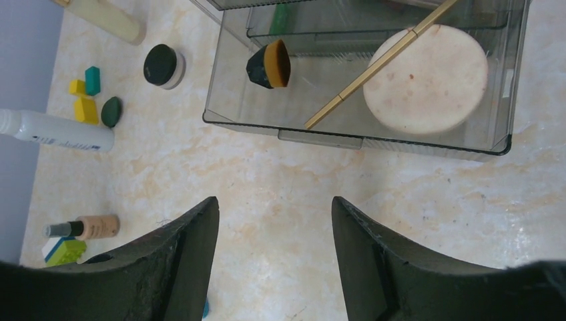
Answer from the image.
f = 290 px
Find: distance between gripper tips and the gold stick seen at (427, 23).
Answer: 184 mm
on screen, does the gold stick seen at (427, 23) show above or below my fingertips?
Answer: Above
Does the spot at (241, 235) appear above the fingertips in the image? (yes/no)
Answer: No
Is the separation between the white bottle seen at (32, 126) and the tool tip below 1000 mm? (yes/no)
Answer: Yes
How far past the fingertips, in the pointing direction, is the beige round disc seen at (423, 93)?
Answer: 102 mm
